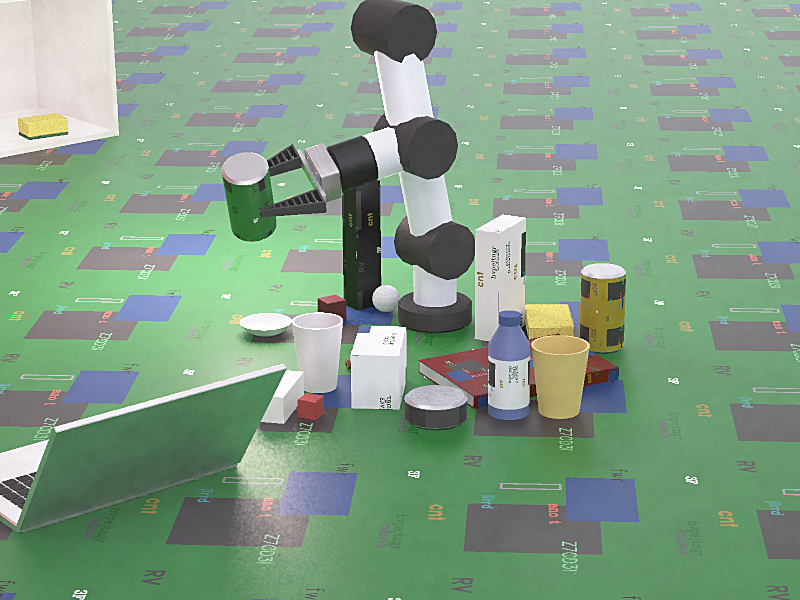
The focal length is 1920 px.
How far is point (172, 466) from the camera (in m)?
2.36
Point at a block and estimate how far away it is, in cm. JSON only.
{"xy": [332, 306], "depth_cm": 297.3}
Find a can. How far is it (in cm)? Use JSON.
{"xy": [603, 307], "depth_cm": 281.4}
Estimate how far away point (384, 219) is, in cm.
352.7
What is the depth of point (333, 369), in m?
2.69
